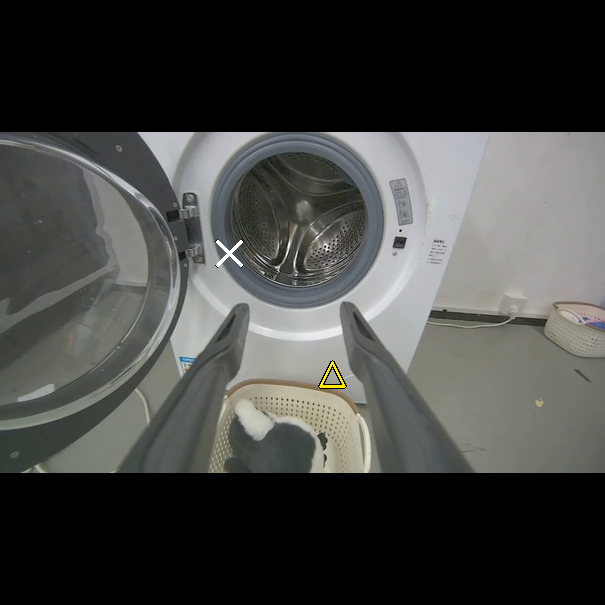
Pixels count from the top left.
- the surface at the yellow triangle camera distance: 0.599 m
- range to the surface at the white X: 0.489 m
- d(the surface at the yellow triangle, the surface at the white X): 0.392 m
